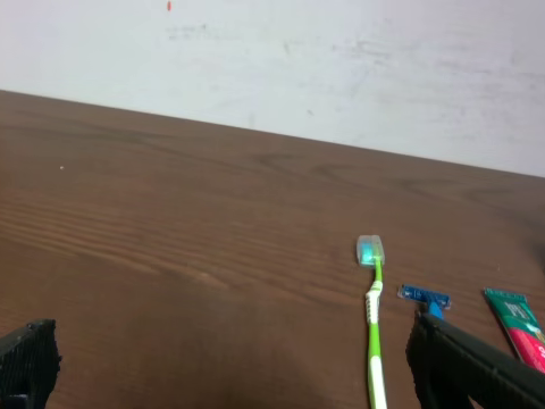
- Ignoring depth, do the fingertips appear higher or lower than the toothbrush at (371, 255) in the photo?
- lower
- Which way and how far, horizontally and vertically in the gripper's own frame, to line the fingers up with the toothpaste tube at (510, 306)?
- right 246 millimetres / down 145 millimetres
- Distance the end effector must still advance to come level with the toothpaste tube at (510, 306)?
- 175 millimetres
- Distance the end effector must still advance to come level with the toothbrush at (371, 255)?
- 228 millimetres
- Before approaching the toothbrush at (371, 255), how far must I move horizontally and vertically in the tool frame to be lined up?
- right 140 millimetres / down 127 millimetres
